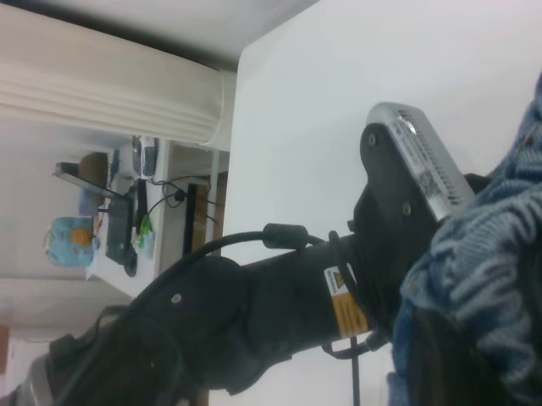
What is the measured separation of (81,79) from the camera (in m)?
0.82

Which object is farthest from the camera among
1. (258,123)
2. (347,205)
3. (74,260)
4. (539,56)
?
(74,260)

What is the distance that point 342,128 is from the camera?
58.2 centimetres

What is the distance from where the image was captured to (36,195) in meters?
2.60

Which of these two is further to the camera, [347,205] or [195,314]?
[347,205]

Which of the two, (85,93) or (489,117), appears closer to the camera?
(489,117)

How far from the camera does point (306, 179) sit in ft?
2.11

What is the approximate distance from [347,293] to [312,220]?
0.35m

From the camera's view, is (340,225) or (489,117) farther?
(340,225)

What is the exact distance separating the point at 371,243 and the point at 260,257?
0.48 meters

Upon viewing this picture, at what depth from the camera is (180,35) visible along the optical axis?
87.9cm

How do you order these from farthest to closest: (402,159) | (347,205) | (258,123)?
1. (258,123)
2. (347,205)
3. (402,159)

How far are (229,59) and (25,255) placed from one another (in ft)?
7.00

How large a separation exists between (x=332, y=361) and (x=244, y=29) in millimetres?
538

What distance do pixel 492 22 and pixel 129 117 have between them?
2.151ft

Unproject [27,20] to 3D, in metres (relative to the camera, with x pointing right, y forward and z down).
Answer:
(-0.352, 0.766, -0.276)

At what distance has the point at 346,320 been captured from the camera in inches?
10.55

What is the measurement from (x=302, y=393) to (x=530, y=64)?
429mm

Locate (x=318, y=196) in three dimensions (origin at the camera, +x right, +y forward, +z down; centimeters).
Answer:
(6.1, 61.5, -1.3)

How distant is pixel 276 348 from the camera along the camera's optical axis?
0.885 ft

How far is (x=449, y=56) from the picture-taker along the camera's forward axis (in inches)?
17.76

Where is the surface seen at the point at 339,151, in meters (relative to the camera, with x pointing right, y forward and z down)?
(0.082, 0.584, -0.064)

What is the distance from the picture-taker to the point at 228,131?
3.327 ft
